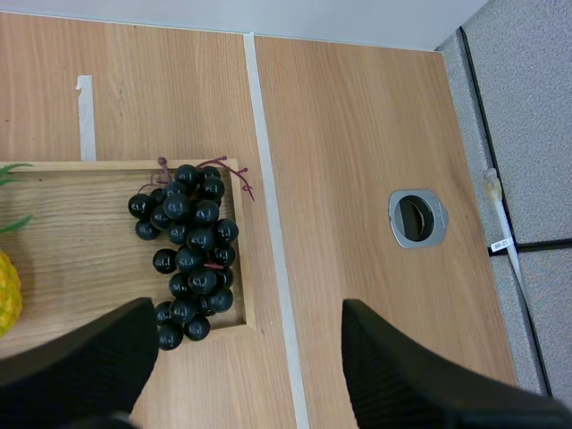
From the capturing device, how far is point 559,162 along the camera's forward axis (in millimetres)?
347

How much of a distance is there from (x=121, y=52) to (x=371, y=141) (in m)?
0.284

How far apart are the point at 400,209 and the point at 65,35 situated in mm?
390

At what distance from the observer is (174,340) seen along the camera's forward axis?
10.58 inches

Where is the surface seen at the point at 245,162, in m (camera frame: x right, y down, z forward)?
(-0.044, -0.058, 0.359)

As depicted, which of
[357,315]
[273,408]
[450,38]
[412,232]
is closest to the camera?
[357,315]

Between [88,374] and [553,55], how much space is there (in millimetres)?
451

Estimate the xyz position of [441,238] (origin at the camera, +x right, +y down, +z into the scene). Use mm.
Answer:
(184, 24, 416)

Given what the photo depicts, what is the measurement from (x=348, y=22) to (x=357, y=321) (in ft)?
1.299

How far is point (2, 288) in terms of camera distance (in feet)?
0.759

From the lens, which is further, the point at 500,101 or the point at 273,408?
the point at 500,101

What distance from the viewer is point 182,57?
14.14 inches

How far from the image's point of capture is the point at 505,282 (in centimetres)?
41.8

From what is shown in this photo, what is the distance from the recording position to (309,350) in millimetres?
342

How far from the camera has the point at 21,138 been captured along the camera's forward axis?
30.0cm

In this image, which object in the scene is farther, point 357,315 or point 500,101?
point 500,101

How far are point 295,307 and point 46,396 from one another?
289 millimetres

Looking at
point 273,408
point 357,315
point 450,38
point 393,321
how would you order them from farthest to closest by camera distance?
1. point 450,38
2. point 393,321
3. point 273,408
4. point 357,315

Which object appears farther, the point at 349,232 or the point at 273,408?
the point at 349,232

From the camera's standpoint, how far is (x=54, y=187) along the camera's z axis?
0.293 meters

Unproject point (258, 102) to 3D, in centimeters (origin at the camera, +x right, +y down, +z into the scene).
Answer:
(-3.2, -12.6, 37.6)

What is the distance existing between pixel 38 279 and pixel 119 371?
240 mm

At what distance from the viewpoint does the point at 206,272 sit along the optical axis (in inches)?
10.24
